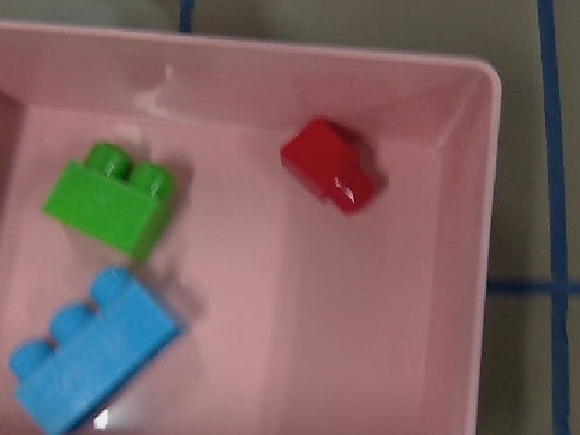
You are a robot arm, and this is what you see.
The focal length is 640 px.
- Depth check: which is nearer the camera, the spot at (292, 349) or the spot at (195, 49)?
A: the spot at (195, 49) B: the spot at (292, 349)
- A
- Estimate the distance from the camera to the spot at (427, 290).
A: 39 cm B: 18 cm
- A
- How far into the scene is the spot at (220, 237), counting from the camera?
A: 41 cm B: 28 cm
- A
- What's the camera's distance to the spot at (65, 425)?
A: 82 cm B: 55 cm C: 37 cm D: 122 cm
- C
- Measure the straight-line distance from the spot at (220, 237) to the spot at (259, 295).
A: 3 cm B: 5 cm
- B
- What depth would a depth sensor at the camera report for the spot at (259, 295)?
A: 81 cm B: 57 cm C: 40 cm D: 114 cm
- C
- Depth to the spot at (69, 366), please.
A: 37 cm B: 21 cm
- A
